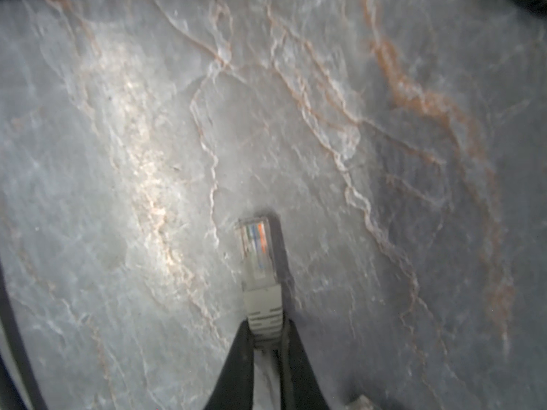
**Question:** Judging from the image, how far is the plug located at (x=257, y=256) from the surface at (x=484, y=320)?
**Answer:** ~3.6 inches

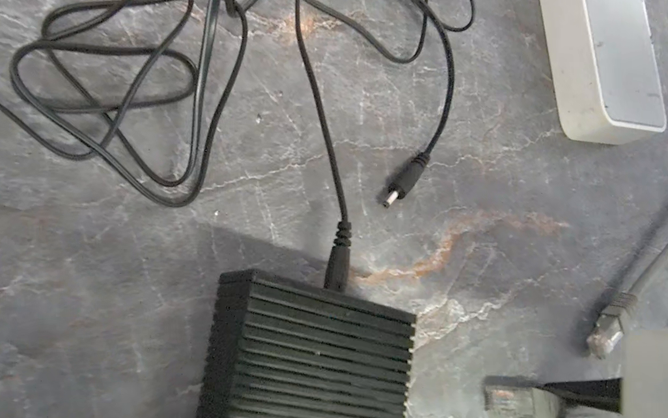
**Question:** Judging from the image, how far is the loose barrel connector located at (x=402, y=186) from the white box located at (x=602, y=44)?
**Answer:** ~6.5 inches

